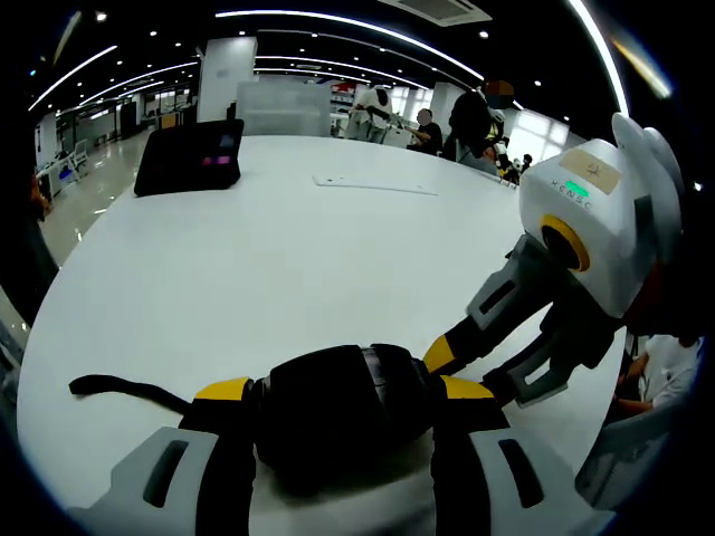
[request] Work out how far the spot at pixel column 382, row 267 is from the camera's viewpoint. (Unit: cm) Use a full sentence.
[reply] The spot at pixel column 382, row 267 is at a depth of 27.7 cm.
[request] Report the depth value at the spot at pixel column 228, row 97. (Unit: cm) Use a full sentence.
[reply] The depth of the spot at pixel column 228, row 97 is 323.2 cm.
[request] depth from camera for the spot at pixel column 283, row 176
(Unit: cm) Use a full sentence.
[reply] The spot at pixel column 283, row 176 is at a depth of 44.7 cm.
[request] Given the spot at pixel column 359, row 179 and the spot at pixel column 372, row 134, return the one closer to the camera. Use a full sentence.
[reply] Of the spot at pixel column 359, row 179 and the spot at pixel column 372, row 134, the lower depth value goes to the spot at pixel column 359, row 179.
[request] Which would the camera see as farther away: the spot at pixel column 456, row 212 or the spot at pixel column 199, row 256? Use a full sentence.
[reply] For the spot at pixel column 456, row 212 versus the spot at pixel column 199, row 256, the deeper object is the spot at pixel column 456, row 212.
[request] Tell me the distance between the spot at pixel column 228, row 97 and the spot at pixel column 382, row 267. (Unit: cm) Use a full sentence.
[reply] The vector from the spot at pixel column 228, row 97 to the spot at pixel column 382, row 267 has a length of 515.8 cm.
